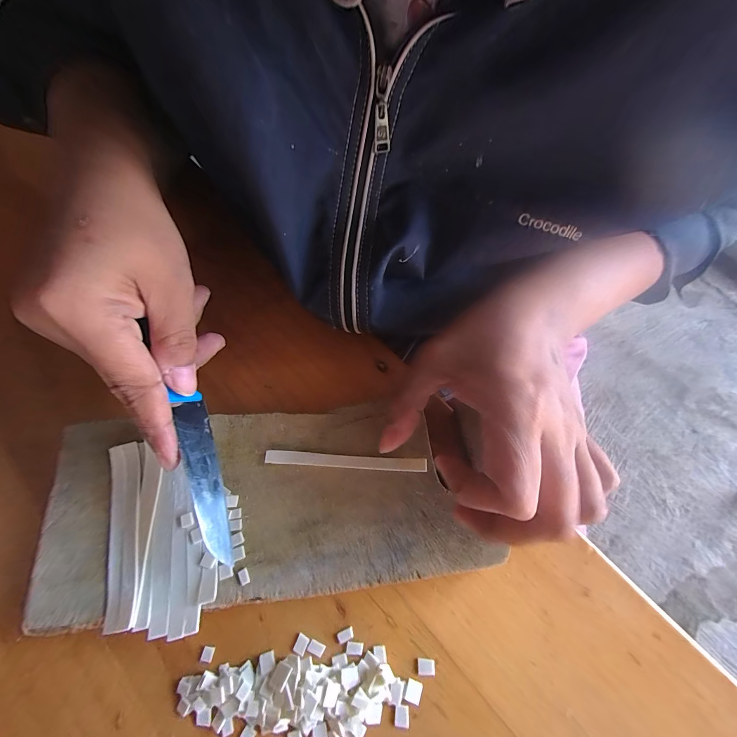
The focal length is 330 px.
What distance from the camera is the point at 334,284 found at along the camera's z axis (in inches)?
7.44

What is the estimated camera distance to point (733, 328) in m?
1.051

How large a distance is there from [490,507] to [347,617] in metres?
0.111

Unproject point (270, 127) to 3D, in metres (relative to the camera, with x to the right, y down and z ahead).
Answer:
(-0.046, -0.112, 0.152)

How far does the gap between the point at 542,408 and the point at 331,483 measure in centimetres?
11.9

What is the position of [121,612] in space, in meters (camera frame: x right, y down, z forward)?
(-0.122, 0.121, 0.162)

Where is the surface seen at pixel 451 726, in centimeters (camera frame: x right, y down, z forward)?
(4.1, 17.7, 16.1)

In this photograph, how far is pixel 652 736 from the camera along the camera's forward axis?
0.524 feet

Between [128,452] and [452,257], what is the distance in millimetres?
220

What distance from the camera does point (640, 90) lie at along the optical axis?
0.139m

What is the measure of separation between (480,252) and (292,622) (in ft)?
0.753

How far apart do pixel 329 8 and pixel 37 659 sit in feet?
1.141

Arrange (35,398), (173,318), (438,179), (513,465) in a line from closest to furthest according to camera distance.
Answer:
(513,465) < (173,318) < (438,179) < (35,398)

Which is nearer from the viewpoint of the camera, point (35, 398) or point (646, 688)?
point (646, 688)

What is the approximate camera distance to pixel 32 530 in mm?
195

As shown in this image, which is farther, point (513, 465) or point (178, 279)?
point (178, 279)

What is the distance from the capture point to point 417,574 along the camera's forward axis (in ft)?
0.559

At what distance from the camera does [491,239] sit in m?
0.183

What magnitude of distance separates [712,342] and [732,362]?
79 mm

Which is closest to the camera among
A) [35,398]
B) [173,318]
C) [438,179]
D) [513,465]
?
[513,465]

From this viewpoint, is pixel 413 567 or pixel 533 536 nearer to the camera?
pixel 533 536

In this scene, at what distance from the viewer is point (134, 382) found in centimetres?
14.8

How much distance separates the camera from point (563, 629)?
6.88 inches
